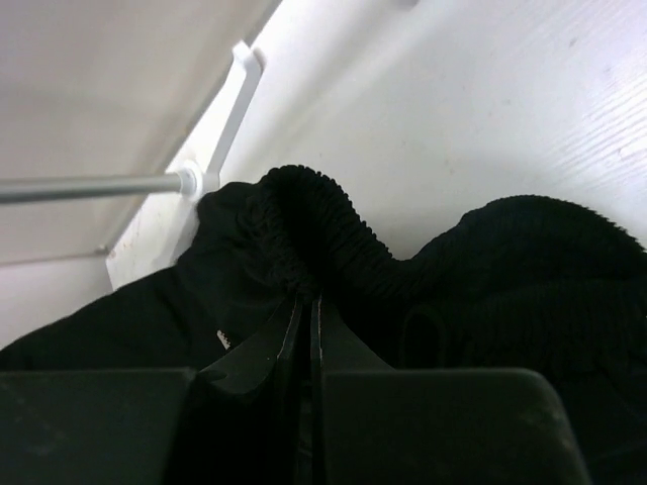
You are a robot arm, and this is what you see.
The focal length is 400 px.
Q: i need the depth for the spot at pixel (297, 147)
A) 205 mm
B) 408 mm
A: B) 408 mm
Q: i need the depth for the spot at pixel (104, 209)
A) 730 mm
B) 348 mm
A: A) 730 mm
Q: i need the depth for the spot at pixel (243, 100)
A) 1810 mm
B) 1135 mm
C) 712 mm
D) 446 mm
A: D) 446 mm
Q: i need the depth for the spot at pixel (322, 129)
A) 197 mm
B) 383 mm
A: B) 383 mm
Q: i need the depth for the spot at pixel (547, 122)
A) 356 mm
B) 503 mm
C) 252 mm
D) 711 mm
A: C) 252 mm
Q: i need the depth for the spot at pixel (425, 319)
A) 77 mm
B) 158 mm
A: B) 158 mm
Q: depth of the spot at pixel (17, 75)
A) 1736 mm
B) 1063 mm
C) 399 mm
D) 651 mm
A: C) 399 mm
